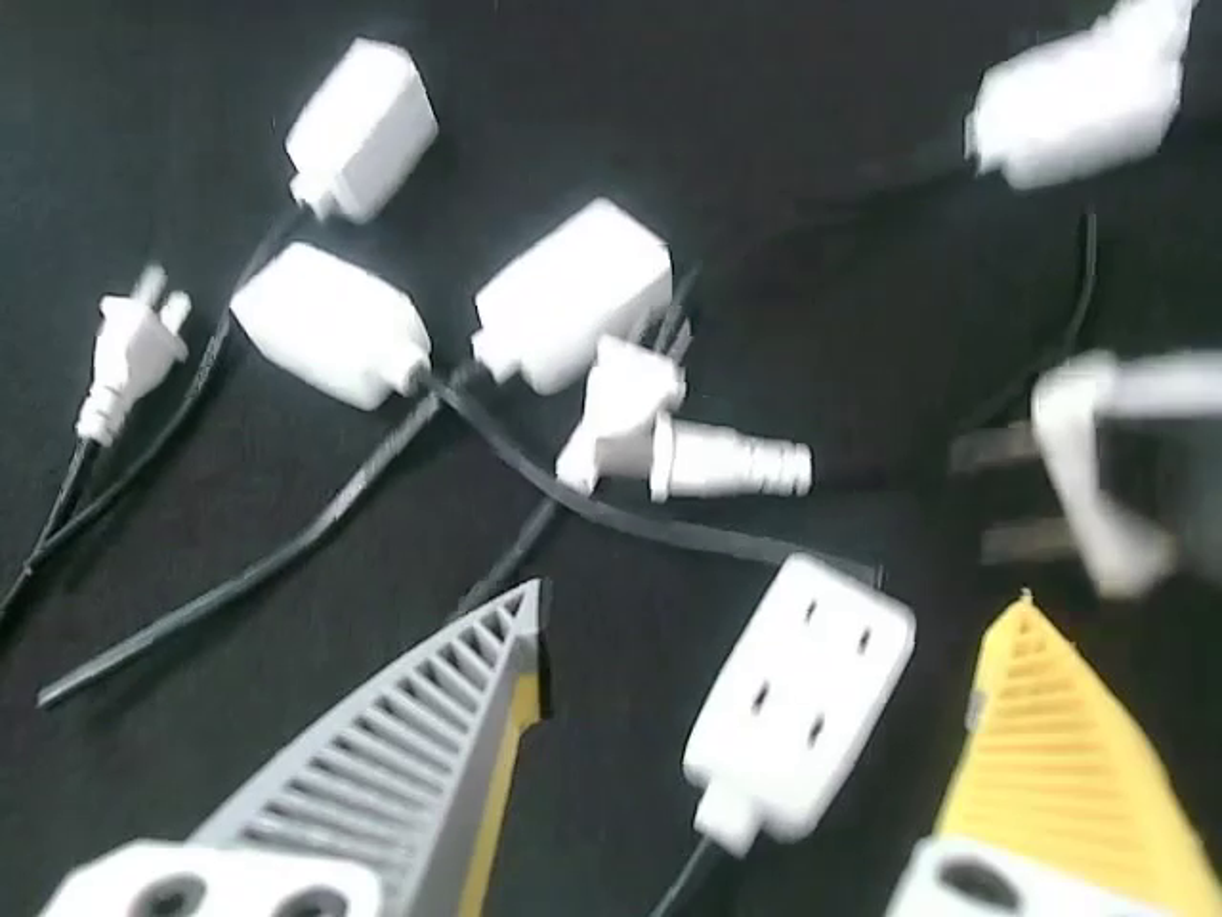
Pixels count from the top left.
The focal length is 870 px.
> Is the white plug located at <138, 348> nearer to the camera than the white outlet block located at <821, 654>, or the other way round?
white outlet block
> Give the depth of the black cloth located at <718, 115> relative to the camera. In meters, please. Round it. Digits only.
0.29
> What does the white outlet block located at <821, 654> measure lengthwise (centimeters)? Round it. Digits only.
6
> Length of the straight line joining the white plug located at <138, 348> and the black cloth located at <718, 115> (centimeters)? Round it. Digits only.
19
